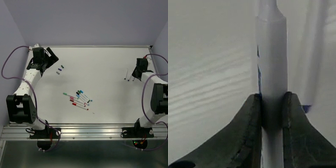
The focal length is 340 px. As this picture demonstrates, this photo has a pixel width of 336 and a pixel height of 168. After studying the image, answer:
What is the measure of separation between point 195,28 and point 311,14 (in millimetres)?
86

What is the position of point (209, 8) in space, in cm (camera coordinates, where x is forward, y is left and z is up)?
(24.7, 3.1, 5.5)

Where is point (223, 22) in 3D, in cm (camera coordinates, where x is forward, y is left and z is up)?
(24.5, 2.0, 4.5)

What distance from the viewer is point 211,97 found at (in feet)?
0.825

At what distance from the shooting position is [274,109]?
0.438ft

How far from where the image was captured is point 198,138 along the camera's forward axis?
256 millimetres

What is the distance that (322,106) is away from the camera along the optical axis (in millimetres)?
234

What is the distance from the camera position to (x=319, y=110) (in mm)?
235

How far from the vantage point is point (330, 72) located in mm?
231

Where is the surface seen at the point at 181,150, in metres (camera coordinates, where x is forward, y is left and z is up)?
(0.260, 0.052, -0.049)

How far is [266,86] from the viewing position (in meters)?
0.139

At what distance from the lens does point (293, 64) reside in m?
0.234

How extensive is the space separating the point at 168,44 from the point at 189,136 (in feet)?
0.229

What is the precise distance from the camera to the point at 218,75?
24.9 cm
